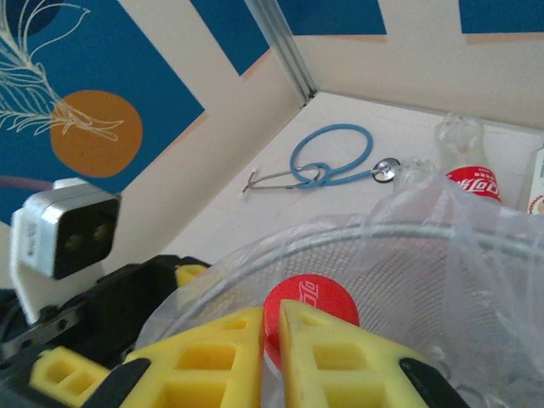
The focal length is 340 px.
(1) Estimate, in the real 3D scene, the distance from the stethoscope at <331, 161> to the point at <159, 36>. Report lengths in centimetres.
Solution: 39.4
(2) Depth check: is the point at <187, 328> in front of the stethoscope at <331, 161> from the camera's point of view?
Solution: yes
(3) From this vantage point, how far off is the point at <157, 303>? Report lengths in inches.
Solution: 9.5
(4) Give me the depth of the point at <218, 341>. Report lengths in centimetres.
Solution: 7.1
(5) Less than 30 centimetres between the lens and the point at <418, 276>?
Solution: yes
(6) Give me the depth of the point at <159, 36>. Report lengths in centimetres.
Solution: 61.2
